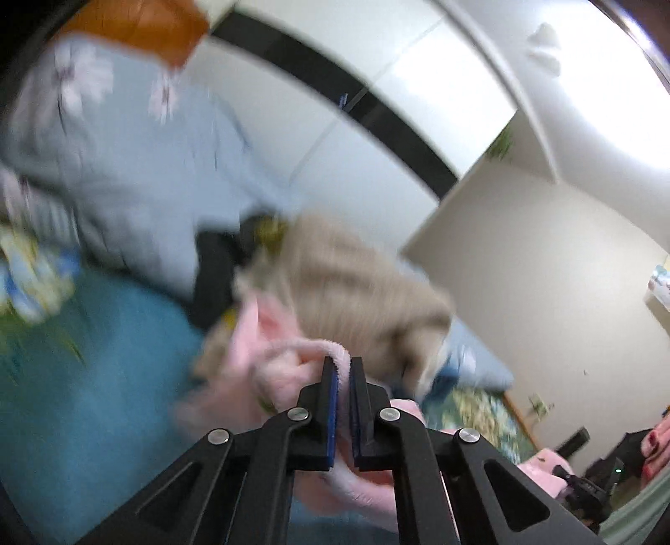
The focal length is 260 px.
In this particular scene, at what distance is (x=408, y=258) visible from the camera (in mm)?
3561

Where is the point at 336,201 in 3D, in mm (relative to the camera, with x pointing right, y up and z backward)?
(-17, 634, -1669)

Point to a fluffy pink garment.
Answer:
[289, 377]

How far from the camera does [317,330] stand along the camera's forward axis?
12.50 inches

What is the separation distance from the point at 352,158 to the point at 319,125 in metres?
0.313

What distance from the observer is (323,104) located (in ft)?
4.109

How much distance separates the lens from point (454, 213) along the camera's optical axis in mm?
3164

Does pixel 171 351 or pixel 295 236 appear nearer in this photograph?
pixel 171 351

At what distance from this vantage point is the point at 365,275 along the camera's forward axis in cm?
35.1

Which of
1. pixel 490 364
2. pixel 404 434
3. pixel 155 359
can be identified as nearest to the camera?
pixel 404 434

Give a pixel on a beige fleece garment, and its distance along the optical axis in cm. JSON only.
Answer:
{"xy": [360, 289], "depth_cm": 34.3}

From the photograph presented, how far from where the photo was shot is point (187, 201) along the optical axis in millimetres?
354

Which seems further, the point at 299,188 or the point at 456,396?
the point at 299,188

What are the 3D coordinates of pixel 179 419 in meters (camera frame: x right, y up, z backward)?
(-0.163, -0.127, -0.202)

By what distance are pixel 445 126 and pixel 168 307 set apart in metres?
1.979

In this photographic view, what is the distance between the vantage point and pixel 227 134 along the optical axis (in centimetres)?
81.6

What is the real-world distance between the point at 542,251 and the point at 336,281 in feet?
8.728

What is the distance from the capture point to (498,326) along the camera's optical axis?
2149 mm

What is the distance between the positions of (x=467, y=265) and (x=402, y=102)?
1.986 m
